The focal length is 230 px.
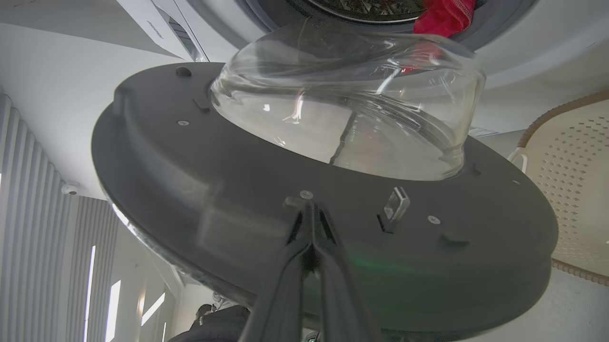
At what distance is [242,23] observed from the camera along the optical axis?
32.0 centimetres

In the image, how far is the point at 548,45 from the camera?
0.830 feet

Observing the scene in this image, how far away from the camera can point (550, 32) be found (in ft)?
0.771

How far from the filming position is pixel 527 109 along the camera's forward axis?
15.13 inches

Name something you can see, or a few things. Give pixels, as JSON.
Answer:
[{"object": "person", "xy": [213, 325]}, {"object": "glass bowl", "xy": [352, 109]}]

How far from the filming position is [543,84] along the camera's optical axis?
305mm

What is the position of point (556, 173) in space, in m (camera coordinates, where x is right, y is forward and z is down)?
(0.388, 0.337, -0.027)

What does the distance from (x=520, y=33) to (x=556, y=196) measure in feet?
0.815

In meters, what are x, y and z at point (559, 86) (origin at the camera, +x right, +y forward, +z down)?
(0.353, 0.299, -0.143)

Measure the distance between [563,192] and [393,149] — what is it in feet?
1.145

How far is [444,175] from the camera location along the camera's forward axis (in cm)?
20.0

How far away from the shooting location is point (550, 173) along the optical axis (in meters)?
0.344

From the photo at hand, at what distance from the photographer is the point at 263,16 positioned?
1.022ft
